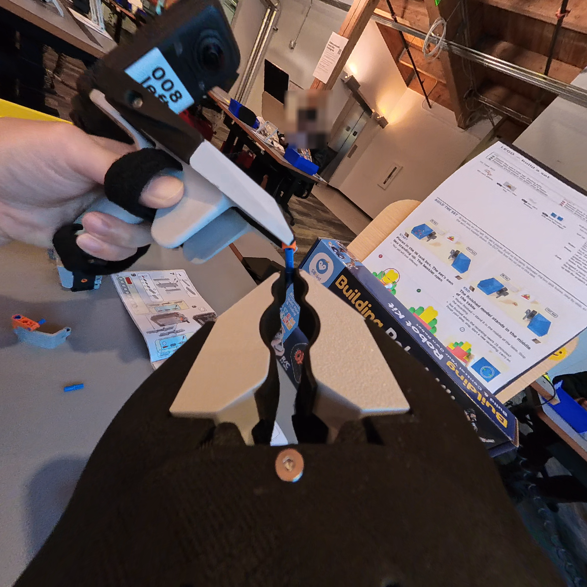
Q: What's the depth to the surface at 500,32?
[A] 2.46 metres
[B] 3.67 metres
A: B
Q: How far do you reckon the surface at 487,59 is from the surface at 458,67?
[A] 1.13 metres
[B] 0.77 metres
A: A
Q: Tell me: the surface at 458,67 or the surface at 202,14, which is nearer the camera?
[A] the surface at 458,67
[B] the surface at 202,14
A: B
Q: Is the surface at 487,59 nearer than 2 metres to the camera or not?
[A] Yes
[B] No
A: B
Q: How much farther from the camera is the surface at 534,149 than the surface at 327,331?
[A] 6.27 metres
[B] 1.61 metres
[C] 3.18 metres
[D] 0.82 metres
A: C
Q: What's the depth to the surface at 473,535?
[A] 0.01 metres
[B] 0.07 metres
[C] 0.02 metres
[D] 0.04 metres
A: D
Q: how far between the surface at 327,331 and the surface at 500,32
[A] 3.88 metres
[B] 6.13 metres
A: B
